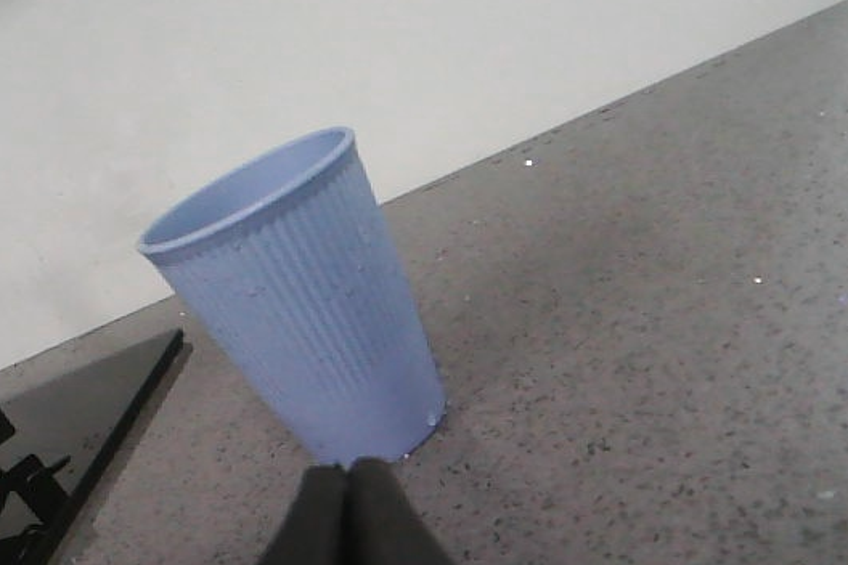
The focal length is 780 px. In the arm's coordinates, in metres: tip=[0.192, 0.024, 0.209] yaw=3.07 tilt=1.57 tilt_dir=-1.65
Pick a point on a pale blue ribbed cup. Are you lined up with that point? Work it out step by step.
Pale blue ribbed cup: pixel (278, 252)
Going straight down, the gripper lands: below the picture
Offset right in the picture ≈ -0.016 m
Offset up in the picture ≈ 0.130 m
Picture right, in the arm's axes = (cos(yaw), sin(yaw)) = (cos(3.07), sin(3.07)) = (-0.997, 0.072)
Picture up, in the arm's axes = (-sin(yaw), cos(yaw)) = (-0.072, -0.997)
Move = offset right × picture right + offset up × picture up = -0.016 × (-0.997, 0.072) + 0.130 × (-0.072, -0.997) = (0.007, -0.131) m
New position = tip + move = (0.192, 0.024) + (0.007, -0.131) = (0.199, -0.107) m
Distance to move = √(0.007² + (-0.131)²) = 0.131 m
Lined up (within 0.02 m)? 0.131 ≥ 0.02, so no
